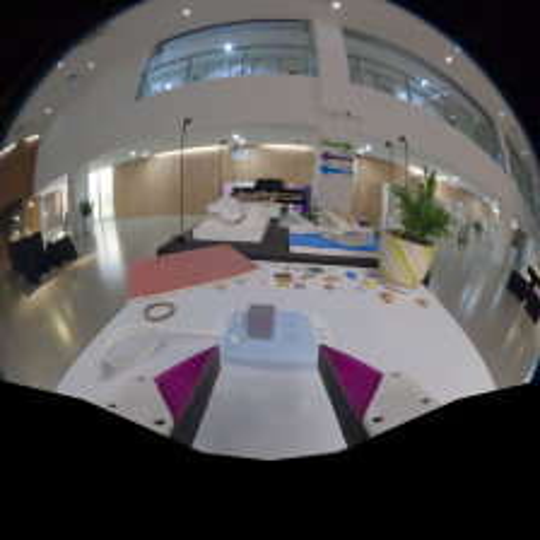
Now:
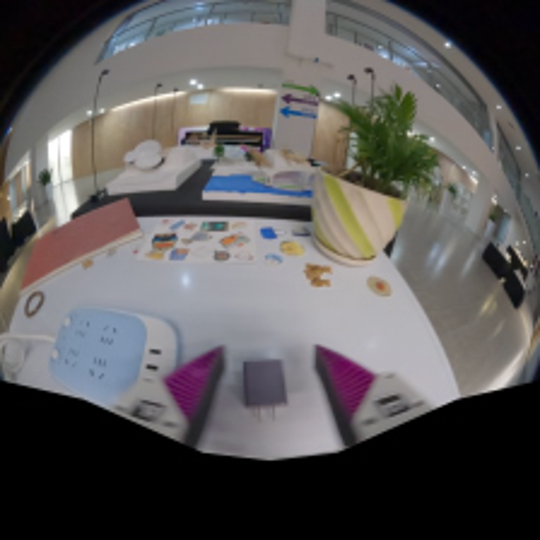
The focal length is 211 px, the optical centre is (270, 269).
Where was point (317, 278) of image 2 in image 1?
[387, 299]
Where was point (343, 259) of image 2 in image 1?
[400, 288]
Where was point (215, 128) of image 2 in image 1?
[262, 186]
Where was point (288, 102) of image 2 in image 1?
[326, 160]
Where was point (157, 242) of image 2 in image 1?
[279, 278]
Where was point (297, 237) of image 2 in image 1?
[368, 277]
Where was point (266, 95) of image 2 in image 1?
[303, 151]
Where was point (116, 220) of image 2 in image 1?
[232, 260]
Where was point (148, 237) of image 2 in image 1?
[268, 274]
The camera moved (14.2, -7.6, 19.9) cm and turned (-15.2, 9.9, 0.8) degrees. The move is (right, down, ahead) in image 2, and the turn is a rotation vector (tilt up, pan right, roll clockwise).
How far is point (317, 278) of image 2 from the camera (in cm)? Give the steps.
Same point in image 1: (387, 299)
Lens distortion: too large to triangulate
Estimated depth ~ 33.6 cm
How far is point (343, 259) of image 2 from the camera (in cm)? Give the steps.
Same point in image 1: (400, 288)
Lens distortion: too large to triangulate
Estimated depth ~ 36.1 cm
